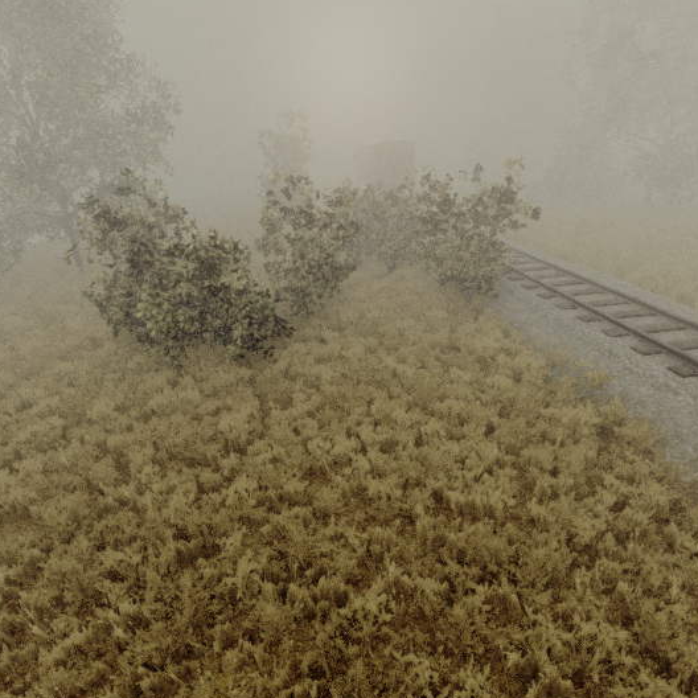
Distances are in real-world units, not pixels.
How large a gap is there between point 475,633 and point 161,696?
3389mm

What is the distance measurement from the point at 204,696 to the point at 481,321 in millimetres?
10095

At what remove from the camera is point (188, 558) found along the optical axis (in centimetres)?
591

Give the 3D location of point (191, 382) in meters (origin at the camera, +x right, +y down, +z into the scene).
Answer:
(-3.67, 0.81, 9.86)

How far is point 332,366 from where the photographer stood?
10.4 metres

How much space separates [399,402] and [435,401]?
106cm

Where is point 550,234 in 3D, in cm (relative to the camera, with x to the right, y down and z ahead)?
(1099, -616, 2317)

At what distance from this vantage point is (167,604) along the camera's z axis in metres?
4.79

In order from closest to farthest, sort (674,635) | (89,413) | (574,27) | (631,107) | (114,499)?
(674,635), (114,499), (89,413), (631,107), (574,27)

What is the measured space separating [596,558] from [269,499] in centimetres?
462

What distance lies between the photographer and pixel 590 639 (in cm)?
459

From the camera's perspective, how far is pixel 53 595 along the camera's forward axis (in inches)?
200

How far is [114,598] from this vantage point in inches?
202

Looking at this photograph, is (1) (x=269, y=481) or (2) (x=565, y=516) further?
(1) (x=269, y=481)

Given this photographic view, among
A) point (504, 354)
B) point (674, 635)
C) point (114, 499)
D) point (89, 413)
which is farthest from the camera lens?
point (504, 354)

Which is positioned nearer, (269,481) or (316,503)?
(316,503)

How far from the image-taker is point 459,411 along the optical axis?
8.10 metres

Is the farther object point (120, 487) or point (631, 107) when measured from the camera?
point (631, 107)

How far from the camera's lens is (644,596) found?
4.60m

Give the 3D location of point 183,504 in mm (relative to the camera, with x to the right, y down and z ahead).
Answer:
(-2477, 2337, 6264)

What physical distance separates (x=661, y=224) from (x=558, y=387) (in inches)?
859
